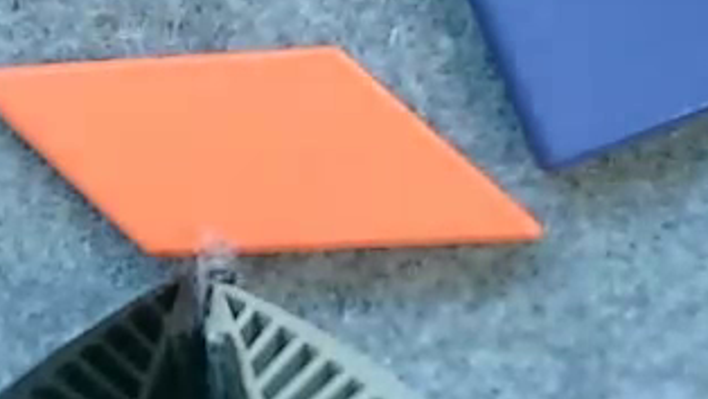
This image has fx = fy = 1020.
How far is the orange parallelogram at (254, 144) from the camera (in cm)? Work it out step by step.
True size: about 2.5 cm
Opposite edges: (250, 51), (259, 254)
Size in the image = sqrt((259 - 250)^2 + (254 - 51)^2) = 203 px
Depth = focal length * true size / size in the image = 1020 * 2.5 / 203 = 12.6 cm
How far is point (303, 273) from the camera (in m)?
0.133
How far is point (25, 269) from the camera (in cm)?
13.7
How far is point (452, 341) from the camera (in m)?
0.130
